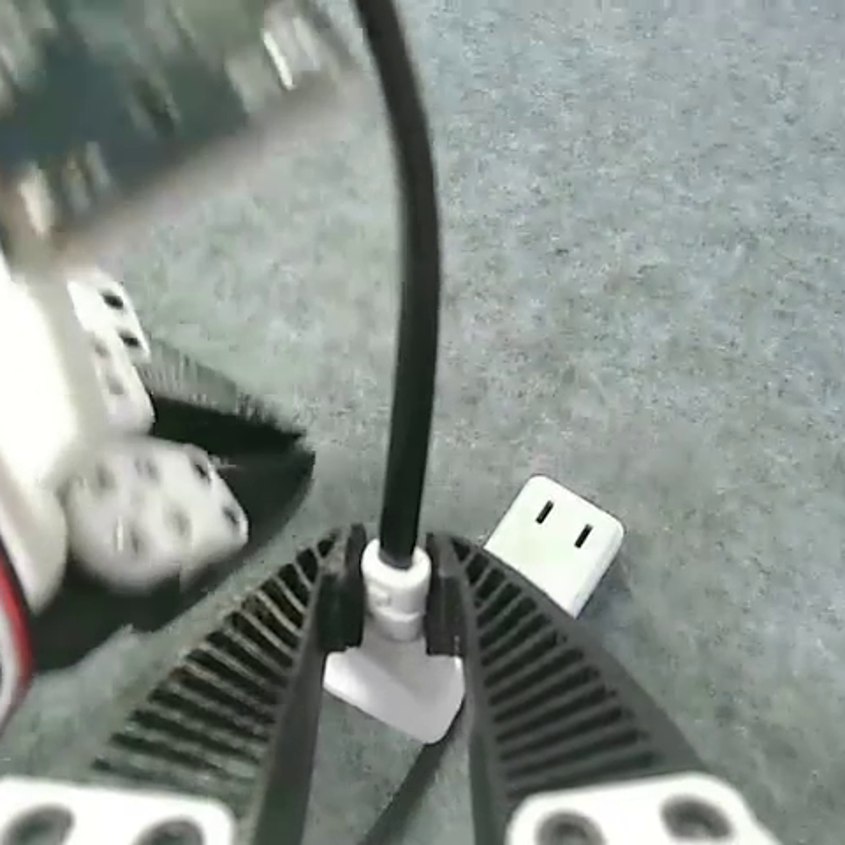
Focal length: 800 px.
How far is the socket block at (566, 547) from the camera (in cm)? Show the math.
Physical span ≈ 3.2 cm
Opposite edges: (509, 509), (604, 573)
Span in the image = √((604 − 509)² + (573 − 509)²) = 115 px
Depth = focal length × physical span / span in the image = 800 × 3.2 / 115 = 22.3 cm
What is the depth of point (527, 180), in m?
0.344
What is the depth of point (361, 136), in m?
0.365
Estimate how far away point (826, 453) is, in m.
0.260
